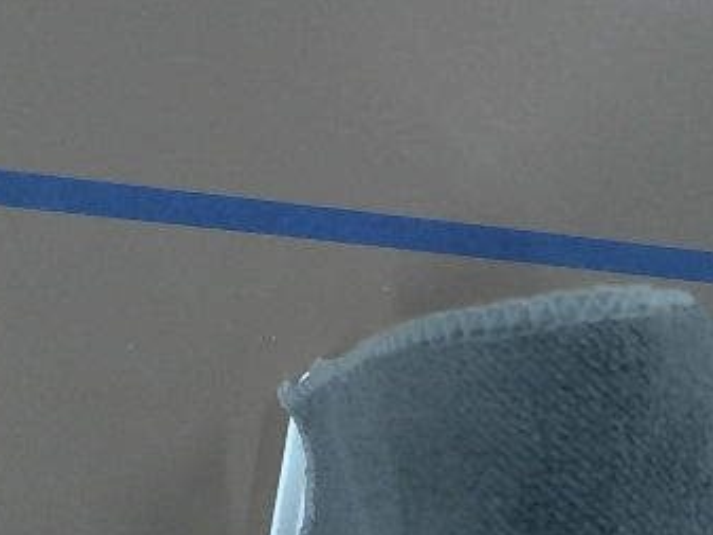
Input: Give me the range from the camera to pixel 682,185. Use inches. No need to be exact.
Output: About 12 inches
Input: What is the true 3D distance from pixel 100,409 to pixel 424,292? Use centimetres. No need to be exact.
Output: About 10 centimetres
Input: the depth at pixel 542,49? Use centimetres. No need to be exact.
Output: About 31 centimetres
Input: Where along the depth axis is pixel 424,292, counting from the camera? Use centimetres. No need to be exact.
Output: About 30 centimetres
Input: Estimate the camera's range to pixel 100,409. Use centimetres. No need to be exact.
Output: About 29 centimetres
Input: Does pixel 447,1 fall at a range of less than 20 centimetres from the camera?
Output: No
